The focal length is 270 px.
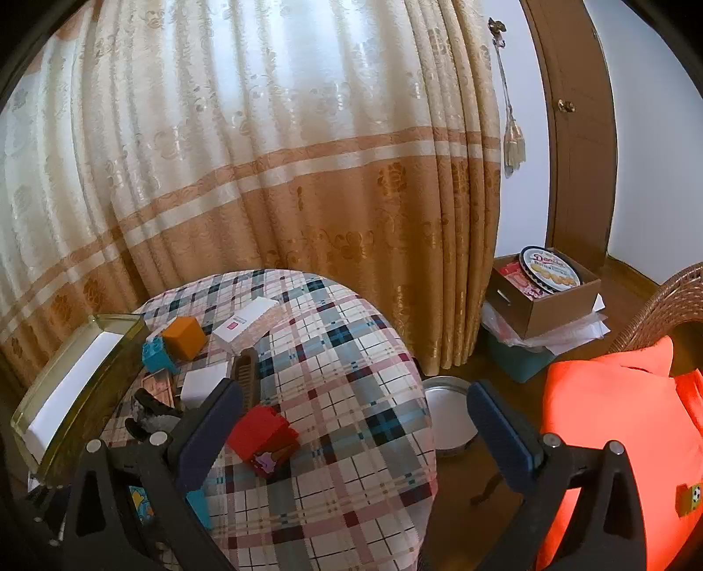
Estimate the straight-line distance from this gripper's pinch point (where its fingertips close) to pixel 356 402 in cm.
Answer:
7.5

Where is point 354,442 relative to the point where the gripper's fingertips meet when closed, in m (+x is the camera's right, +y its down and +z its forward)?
(-0.001, 0.057, 0.035)

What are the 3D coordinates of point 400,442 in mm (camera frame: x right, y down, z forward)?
(30, 92, 158)

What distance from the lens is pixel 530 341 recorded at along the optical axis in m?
0.668

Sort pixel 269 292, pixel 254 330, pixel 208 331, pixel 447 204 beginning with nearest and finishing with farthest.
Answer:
pixel 254 330
pixel 208 331
pixel 269 292
pixel 447 204

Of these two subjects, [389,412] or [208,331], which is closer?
[389,412]

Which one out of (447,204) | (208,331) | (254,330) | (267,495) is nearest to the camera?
(267,495)

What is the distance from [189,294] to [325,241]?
335mm

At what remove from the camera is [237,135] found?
422mm

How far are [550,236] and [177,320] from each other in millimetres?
1315

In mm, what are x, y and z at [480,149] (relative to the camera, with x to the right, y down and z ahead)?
(293, -356, 503)

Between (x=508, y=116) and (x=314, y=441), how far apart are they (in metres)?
0.981

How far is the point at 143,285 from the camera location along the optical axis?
1.561ft

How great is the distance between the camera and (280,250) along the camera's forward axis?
1.774ft

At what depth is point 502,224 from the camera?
846 mm

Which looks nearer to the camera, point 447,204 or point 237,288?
point 237,288

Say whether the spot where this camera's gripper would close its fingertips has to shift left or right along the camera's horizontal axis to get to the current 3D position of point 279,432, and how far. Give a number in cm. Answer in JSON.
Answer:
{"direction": "left", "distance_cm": 5.0}

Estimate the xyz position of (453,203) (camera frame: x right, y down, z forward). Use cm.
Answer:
(22.9, -23.0, 56.4)

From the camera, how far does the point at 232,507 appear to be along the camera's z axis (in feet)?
0.431

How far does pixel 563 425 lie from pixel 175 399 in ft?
1.425

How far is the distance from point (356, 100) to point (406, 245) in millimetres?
387

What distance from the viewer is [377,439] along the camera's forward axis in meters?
0.163

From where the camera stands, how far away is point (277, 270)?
41.3 cm

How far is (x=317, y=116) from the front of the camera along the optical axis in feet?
1.512

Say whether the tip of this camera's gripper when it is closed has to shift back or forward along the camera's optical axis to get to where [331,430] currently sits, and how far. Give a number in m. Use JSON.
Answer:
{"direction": "forward", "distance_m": 0.048}

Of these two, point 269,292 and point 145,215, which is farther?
point 145,215

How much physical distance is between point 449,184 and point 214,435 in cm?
61.2
